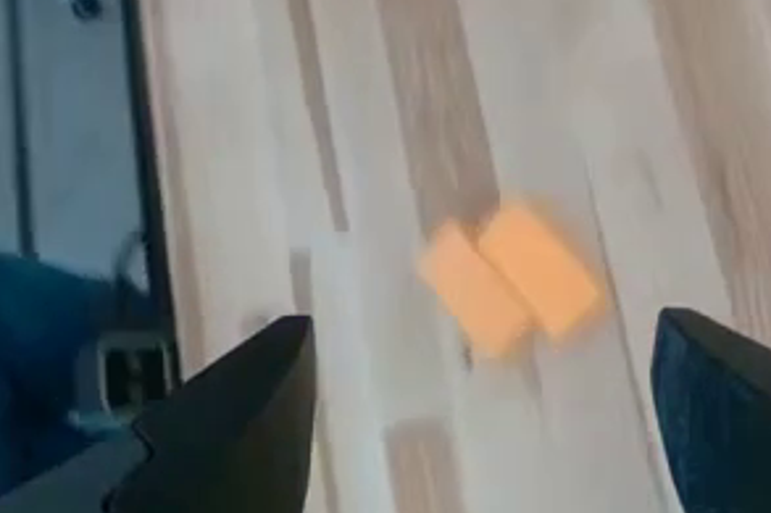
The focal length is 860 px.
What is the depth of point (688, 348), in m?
0.093
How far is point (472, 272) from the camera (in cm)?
38.2
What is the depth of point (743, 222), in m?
0.331
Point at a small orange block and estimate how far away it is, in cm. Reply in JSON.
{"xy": [456, 269], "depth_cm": 38.7}
